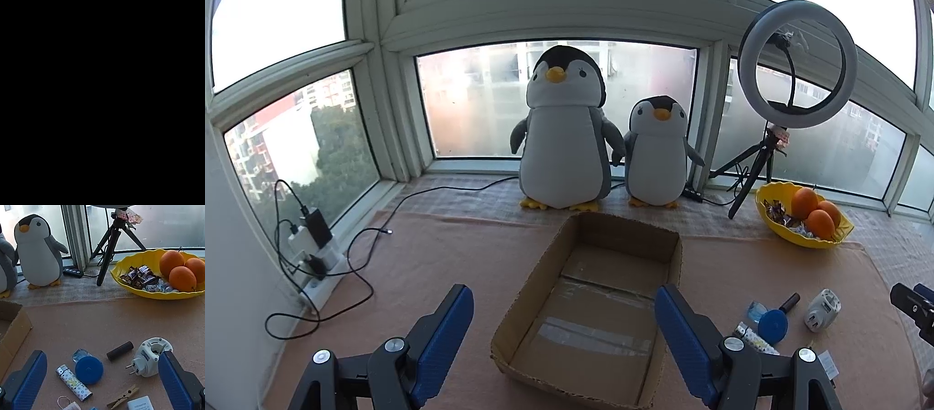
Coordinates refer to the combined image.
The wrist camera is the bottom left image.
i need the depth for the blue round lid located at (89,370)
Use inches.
12.5 inches.

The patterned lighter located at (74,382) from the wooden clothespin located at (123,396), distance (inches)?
3.5 inches.

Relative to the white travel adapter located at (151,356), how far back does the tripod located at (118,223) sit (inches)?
6.6 inches.

